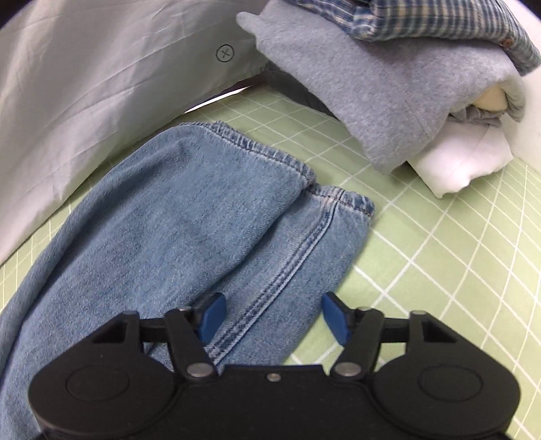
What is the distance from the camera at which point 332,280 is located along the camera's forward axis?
16.2 cm

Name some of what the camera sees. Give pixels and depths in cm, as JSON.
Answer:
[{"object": "jeans", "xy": [189, 220], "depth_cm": 17.3}, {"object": "mat", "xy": [456, 271], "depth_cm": 16.4}]

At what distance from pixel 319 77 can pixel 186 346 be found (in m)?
0.189

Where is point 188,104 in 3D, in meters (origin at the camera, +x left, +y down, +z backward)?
(0.120, -0.179, -0.297)

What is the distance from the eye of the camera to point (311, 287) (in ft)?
0.526

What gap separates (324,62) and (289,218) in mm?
125

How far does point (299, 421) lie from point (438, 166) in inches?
7.93

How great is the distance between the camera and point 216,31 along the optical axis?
0.222 metres

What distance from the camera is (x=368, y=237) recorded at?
188 millimetres

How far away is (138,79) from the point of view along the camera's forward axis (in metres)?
0.206

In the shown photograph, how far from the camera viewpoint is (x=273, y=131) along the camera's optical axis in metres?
0.285

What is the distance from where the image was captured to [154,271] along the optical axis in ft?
0.501

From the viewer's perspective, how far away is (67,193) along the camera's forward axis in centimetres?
23.0

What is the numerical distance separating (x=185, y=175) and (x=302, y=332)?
15.3 centimetres

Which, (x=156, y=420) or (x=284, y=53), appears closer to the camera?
(x=156, y=420)

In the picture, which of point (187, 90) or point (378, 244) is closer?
point (378, 244)

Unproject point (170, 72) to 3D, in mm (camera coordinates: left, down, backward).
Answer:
(122, -188, -229)

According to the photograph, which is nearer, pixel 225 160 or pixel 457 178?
pixel 457 178
